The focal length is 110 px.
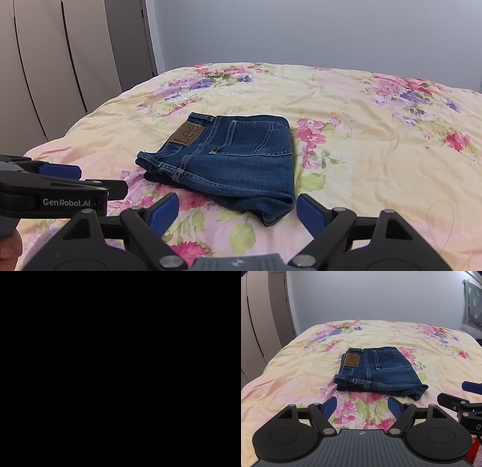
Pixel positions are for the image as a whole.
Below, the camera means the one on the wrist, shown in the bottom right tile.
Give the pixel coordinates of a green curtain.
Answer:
(473, 304)

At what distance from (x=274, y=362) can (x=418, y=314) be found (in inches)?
86.48

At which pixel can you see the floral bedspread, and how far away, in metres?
(293, 373), 0.404 metres

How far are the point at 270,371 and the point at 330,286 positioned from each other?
2.184 meters

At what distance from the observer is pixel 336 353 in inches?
19.71

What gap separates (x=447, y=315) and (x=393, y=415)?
7.635 ft

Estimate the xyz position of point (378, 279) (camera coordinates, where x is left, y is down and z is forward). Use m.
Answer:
(-0.287, -1.644, 1.493)

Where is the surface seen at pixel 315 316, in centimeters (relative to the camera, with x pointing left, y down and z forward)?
(109.8, -127.9, 224.4)

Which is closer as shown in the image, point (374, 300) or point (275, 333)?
point (275, 333)

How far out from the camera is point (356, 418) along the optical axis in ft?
0.886

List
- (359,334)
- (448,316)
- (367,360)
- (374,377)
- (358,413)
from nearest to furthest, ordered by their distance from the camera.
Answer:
(358,413) < (374,377) < (367,360) < (359,334) < (448,316)

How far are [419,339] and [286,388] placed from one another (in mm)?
747

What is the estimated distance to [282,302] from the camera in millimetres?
1722

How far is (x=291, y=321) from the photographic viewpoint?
220.9 centimetres

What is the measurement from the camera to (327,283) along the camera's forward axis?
1681 mm

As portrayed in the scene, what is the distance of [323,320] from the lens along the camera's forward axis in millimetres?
2260

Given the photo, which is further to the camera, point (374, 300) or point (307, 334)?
point (374, 300)

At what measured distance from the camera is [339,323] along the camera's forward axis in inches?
38.87

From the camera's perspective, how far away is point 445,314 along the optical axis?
1502 mm
